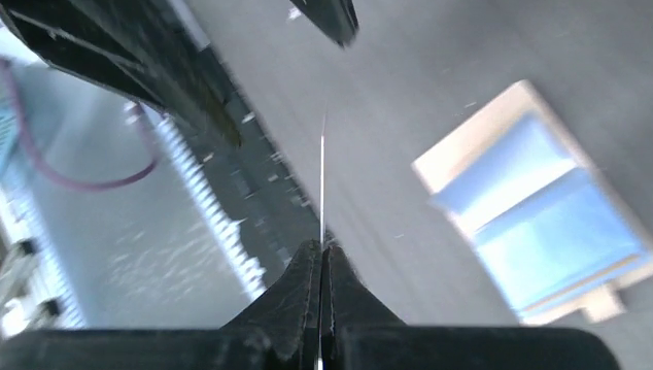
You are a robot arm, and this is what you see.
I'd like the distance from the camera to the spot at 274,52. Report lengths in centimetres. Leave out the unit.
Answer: 46
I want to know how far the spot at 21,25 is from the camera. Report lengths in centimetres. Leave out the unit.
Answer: 14
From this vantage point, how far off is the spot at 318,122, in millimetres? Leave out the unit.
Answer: 432
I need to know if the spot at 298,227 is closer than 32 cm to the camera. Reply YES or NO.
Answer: NO
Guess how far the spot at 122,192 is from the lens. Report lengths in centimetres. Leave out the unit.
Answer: 61
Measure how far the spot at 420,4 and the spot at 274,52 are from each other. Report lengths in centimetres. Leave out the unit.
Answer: 16
